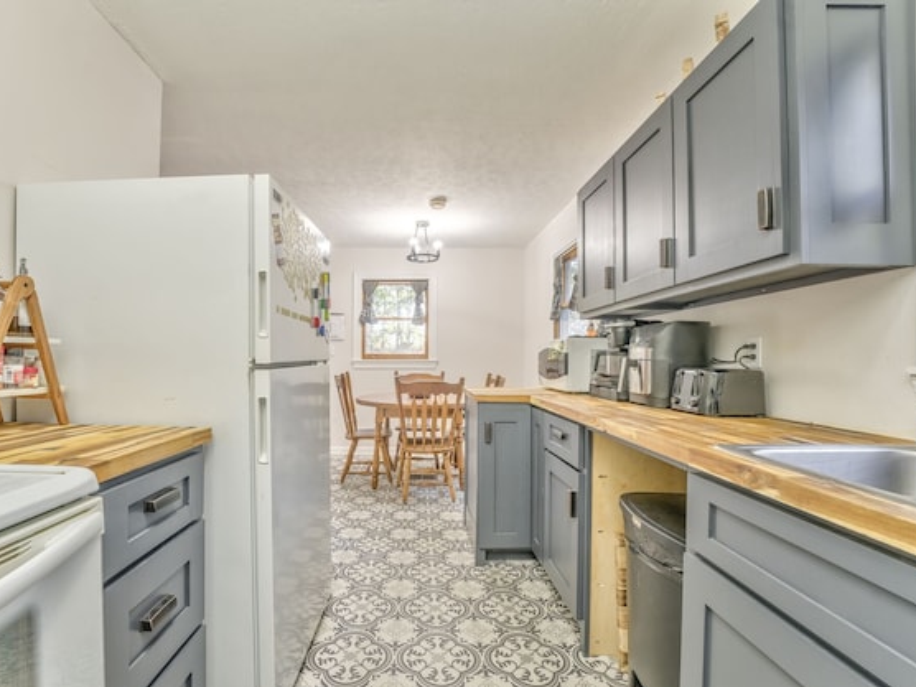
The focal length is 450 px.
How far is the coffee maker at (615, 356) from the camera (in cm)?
213.1
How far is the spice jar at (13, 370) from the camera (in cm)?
117.7
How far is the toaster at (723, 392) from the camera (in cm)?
151.3
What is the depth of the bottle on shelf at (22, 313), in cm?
120.8
